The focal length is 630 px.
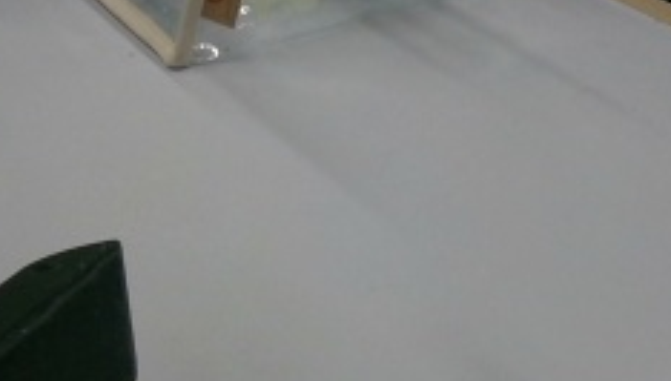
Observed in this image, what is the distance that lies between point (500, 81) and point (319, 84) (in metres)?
0.103

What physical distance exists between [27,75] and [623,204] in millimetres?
291

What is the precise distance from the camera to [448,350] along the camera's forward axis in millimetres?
211

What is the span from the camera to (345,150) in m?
0.292

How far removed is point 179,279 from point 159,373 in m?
0.039

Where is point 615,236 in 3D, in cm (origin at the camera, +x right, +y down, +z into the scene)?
(12.1, 2.0, 26.1)

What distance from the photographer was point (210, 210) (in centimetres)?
25.5

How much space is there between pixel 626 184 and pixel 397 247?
0.125 metres

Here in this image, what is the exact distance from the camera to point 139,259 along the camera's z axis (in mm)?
233

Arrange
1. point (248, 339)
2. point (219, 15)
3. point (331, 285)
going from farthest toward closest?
point (219, 15) > point (331, 285) > point (248, 339)

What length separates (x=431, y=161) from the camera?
291mm

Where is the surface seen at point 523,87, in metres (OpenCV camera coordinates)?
(0.107, -0.058, 0.350)

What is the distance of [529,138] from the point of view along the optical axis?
1.022 ft

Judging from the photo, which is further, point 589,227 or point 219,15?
point 219,15

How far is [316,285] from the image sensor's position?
0.753 feet

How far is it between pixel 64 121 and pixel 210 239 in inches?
3.96

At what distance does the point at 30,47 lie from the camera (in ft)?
1.102

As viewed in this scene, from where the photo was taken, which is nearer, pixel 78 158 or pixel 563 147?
pixel 78 158

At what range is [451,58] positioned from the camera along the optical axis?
1.204 feet

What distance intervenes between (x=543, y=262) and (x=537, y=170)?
0.061 meters

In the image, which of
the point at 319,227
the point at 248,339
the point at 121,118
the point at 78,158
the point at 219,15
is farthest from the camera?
the point at 219,15

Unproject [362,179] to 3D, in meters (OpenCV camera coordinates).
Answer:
(0.013, -0.005, 0.278)

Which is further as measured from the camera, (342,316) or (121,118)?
(121,118)
